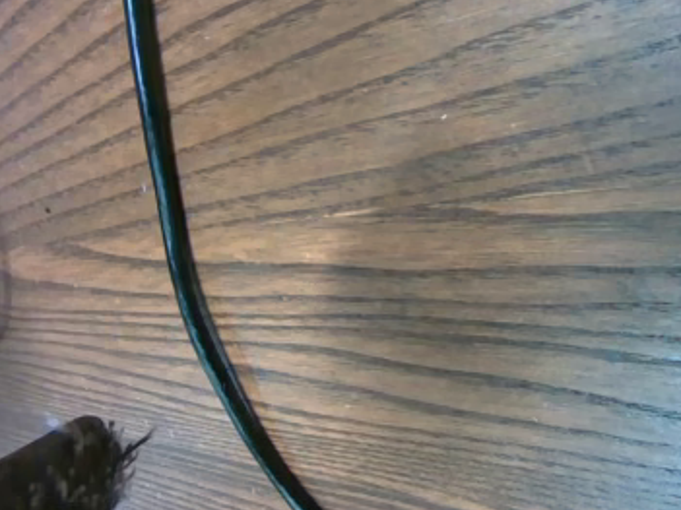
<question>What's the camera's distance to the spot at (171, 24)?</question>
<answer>Roughly 141 mm.</answer>
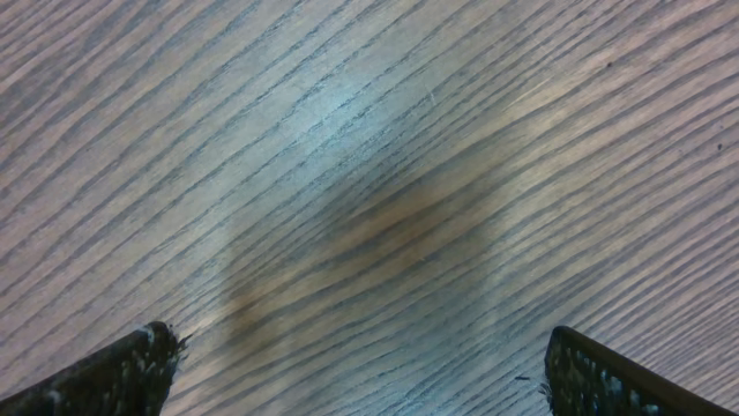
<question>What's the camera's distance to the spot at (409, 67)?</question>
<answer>Roughly 147 mm.</answer>
